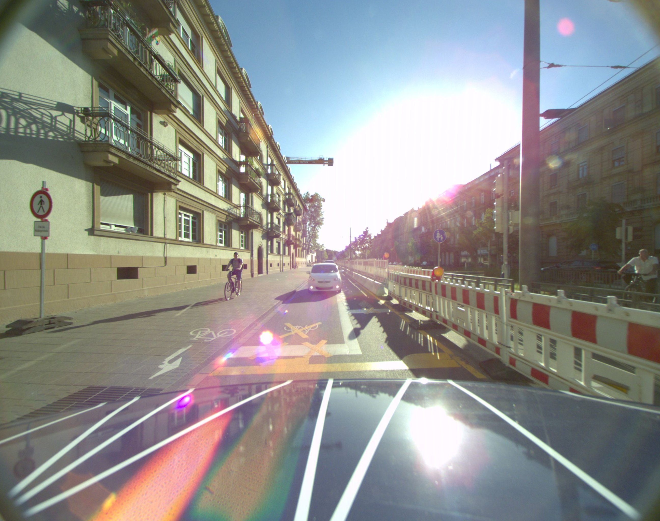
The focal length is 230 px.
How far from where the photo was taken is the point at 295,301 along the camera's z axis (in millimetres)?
10049

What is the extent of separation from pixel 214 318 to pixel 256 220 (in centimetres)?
1620

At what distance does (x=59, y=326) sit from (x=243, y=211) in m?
15.1

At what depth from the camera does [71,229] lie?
20.8 feet

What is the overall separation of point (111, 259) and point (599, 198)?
34.6m

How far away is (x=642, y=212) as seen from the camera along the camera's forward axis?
21279mm

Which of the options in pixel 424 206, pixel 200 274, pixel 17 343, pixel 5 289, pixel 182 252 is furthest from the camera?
pixel 424 206

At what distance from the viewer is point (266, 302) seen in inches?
356

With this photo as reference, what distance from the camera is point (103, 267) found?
7.19 meters

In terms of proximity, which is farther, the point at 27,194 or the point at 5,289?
the point at 27,194

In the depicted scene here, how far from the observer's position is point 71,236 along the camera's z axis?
20.8 feet

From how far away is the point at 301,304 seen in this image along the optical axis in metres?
9.02

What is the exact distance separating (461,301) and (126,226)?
10.6 meters

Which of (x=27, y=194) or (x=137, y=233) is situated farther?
(x=137, y=233)

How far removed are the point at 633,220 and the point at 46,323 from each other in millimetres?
38893

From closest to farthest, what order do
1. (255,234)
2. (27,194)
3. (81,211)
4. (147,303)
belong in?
(27,194), (81,211), (147,303), (255,234)

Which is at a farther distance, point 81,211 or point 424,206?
point 424,206

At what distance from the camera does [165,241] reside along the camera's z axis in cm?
977

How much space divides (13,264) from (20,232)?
753mm

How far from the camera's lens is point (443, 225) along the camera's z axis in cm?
6057

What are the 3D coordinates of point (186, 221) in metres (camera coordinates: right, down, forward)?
(-7.30, -2.10, 11.66)

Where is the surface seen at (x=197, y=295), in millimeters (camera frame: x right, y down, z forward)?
(-5900, 1434, 10263)

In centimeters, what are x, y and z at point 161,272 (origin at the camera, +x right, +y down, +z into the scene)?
(-704, 41, 962)
